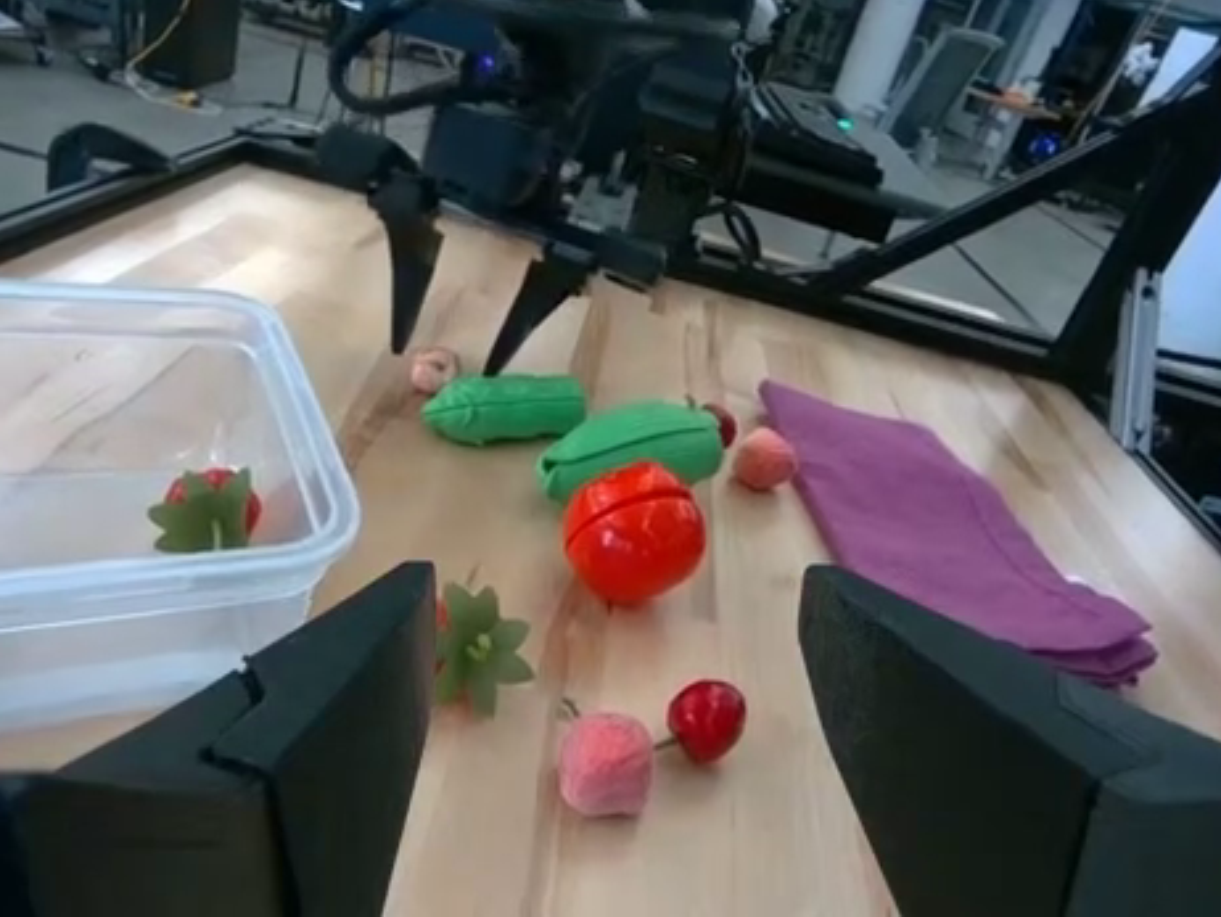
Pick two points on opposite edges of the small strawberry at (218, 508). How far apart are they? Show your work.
Physical size ≈ 3.5 cm
Endpoints: (149, 515), (259, 505)
Apparent size = sqrt((259 - 149)^2 + (515 - 505)^2) = 110 px
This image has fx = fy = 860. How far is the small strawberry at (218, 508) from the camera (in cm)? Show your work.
Distance from the camera = focal length * physical size / apparent size = 860 * 3.5 / 110 = 27.4 cm
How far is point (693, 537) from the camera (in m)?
0.30
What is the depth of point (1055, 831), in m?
0.06
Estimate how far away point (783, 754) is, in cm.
27.2
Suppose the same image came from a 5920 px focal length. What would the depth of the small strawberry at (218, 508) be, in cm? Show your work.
Distance from the camera = focal length * physical size / apparent size = 5920 * 3.5 / 110 = 188.4 cm
